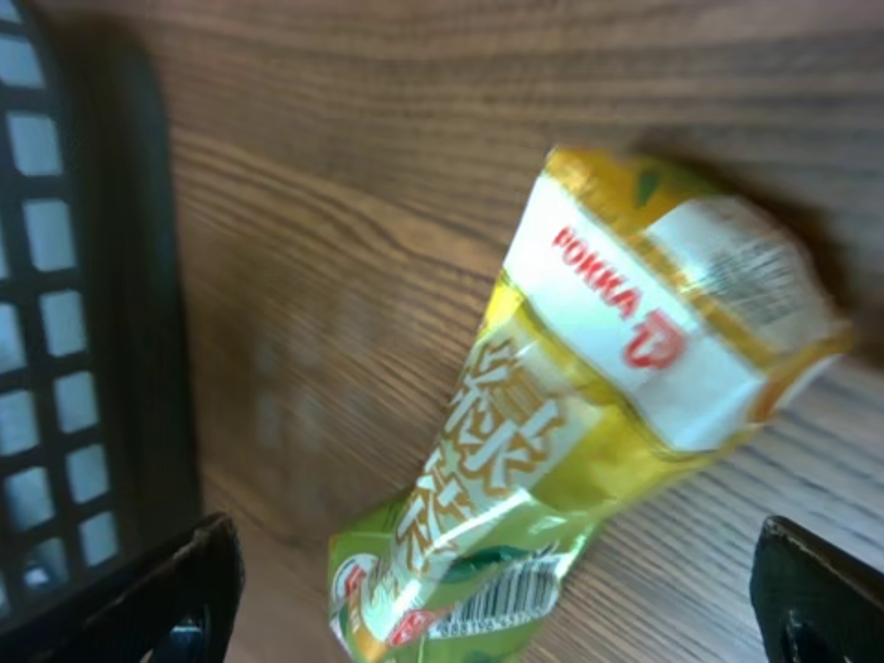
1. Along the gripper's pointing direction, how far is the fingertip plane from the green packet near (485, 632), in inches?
1.2 in
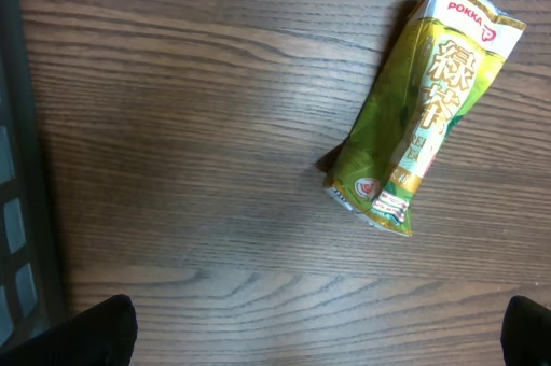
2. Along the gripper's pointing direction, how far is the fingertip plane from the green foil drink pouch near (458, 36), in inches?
4.7 in
